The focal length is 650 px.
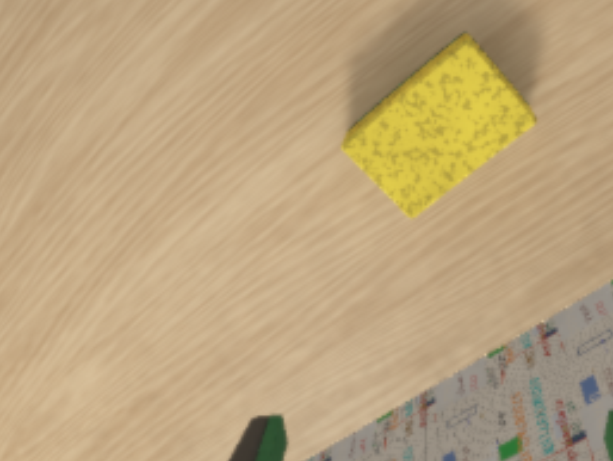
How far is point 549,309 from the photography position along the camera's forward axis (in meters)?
0.425

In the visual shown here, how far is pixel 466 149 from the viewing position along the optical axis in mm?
356

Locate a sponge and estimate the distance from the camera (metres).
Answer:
(437, 125), 0.353 metres

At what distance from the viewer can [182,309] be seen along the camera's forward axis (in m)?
0.472

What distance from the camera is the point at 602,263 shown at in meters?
0.403

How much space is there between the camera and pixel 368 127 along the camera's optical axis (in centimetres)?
36.1

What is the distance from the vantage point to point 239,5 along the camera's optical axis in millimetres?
372

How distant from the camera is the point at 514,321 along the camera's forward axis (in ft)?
1.423

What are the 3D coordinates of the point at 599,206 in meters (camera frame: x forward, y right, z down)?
(0.387, 0.184, -0.020)

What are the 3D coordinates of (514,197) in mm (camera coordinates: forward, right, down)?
(395, 128, -23)

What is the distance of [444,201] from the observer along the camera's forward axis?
1.328 feet
